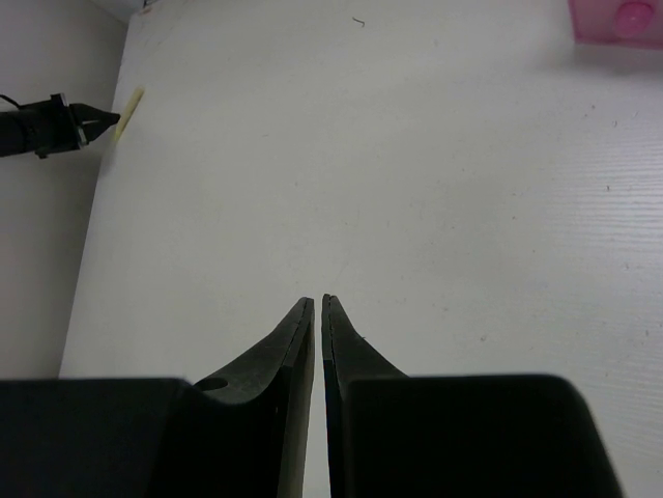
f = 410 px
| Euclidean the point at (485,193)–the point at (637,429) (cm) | 17.7 |
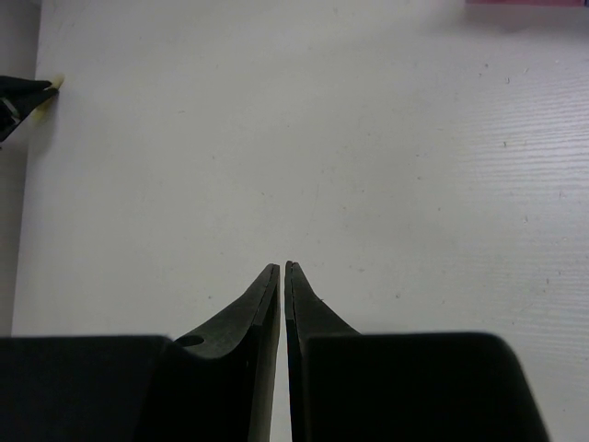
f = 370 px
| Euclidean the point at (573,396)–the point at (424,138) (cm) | 19.0 |
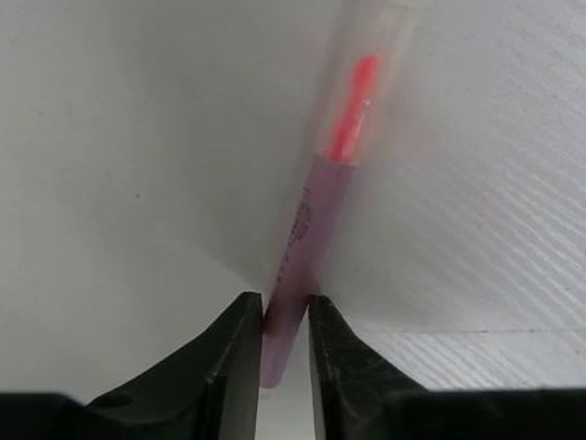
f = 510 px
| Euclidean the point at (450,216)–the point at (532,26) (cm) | 4.8 |
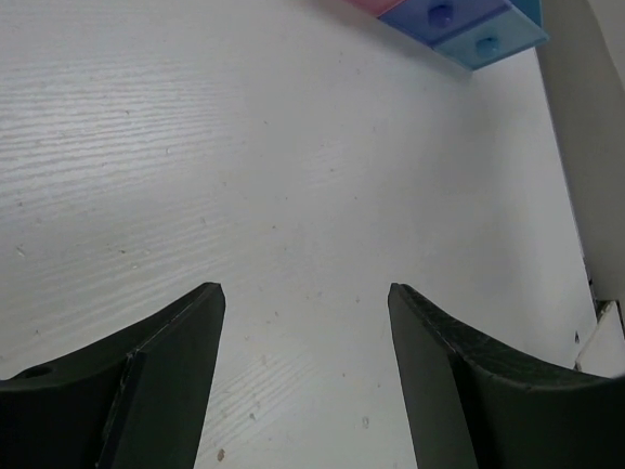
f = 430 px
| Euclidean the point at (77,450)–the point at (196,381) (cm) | 5.7 |
